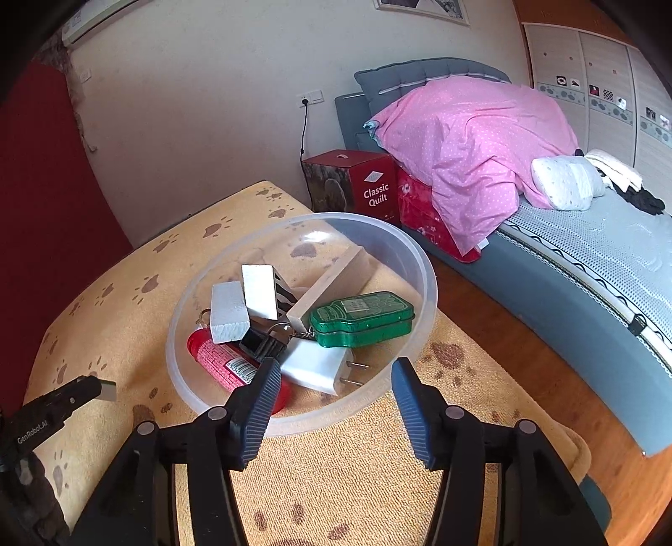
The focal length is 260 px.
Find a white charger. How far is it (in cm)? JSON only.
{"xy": [309, 364], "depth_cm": 15.7}
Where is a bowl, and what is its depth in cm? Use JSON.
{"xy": [302, 247], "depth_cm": 29.4}
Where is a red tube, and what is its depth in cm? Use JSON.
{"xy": [229, 366], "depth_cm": 15.3}
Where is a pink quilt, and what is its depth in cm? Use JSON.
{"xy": [470, 137], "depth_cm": 74.4}
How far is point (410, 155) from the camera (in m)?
1.083
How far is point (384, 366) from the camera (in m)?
0.167
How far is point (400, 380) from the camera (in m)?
0.105
